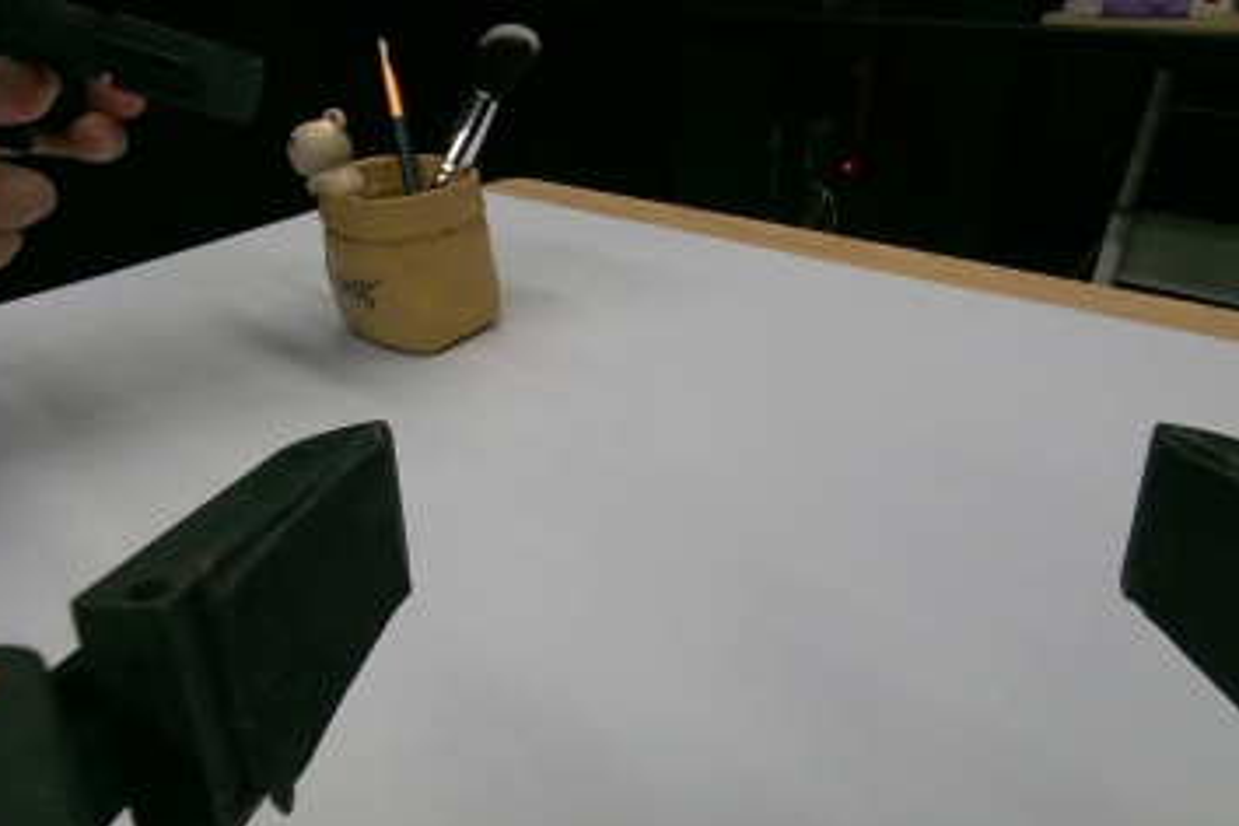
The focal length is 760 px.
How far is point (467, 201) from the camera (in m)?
0.35
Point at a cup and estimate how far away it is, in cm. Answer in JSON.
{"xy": [411, 260], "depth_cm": 34.2}
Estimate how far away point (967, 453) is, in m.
0.29
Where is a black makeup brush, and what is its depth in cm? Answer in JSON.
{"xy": [509, 43], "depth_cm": 34.6}
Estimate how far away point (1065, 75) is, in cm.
152.6
